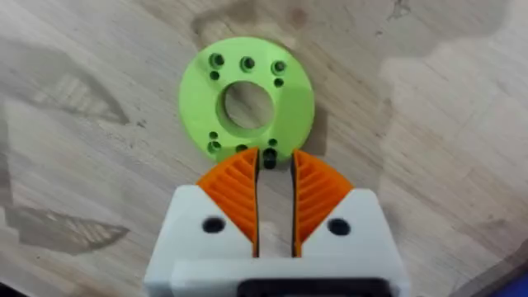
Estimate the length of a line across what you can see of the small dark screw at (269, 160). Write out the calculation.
Physical size ~ 1.4 cm
Endpoints: (269, 148), (269, 168)
Apparent size = 168 - 148 = 20 px
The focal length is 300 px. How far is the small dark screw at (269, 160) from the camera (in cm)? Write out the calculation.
Depth = focal length * physical size / apparent size = 300 * 1.4 / 20 = 21.0 cm
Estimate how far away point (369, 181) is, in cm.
23.1
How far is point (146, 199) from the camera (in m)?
0.25
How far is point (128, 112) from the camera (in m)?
0.22
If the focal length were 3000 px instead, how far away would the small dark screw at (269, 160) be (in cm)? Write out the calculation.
Depth = focal length * physical size / apparent size = 3000 * 1.4 / 20 = 210.0 cm
